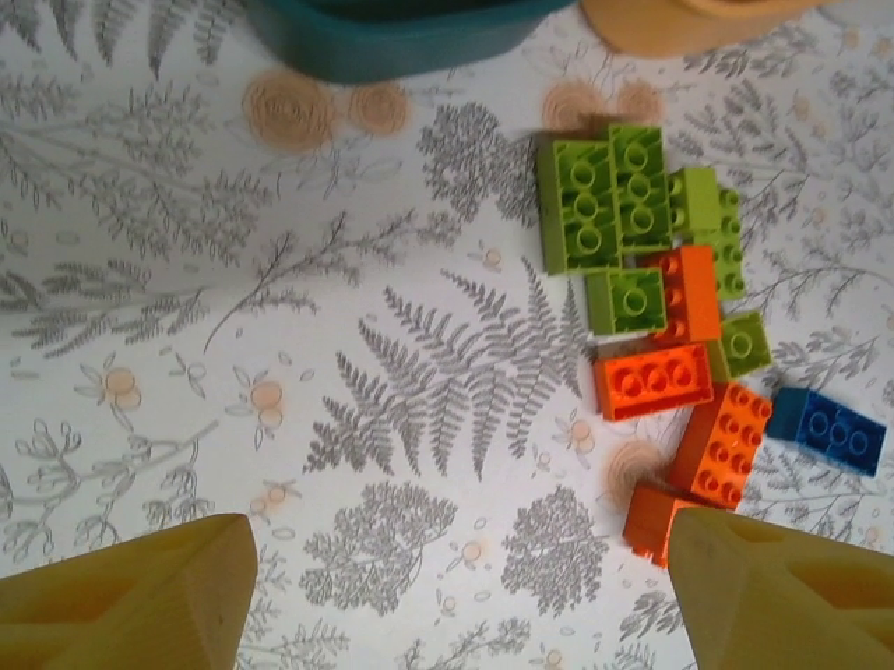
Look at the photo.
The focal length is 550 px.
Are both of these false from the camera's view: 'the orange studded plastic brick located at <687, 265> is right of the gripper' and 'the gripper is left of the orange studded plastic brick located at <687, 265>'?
no
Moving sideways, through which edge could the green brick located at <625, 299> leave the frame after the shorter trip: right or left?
right
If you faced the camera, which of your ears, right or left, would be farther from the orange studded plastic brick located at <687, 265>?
right
